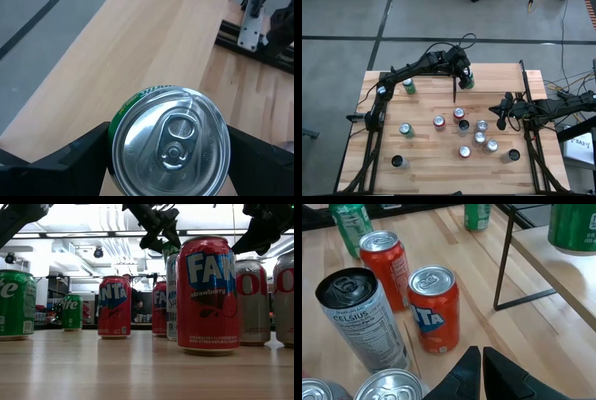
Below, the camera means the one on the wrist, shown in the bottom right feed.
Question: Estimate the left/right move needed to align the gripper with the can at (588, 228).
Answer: 10.2 cm to the right

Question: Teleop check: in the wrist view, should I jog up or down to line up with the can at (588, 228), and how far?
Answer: 6.7 cm up

